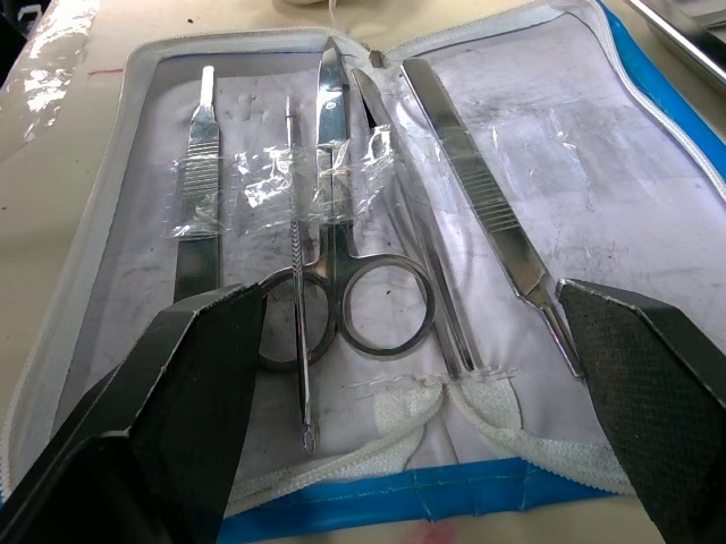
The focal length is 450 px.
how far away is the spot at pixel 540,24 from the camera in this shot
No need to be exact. Estimated at 18 cm.
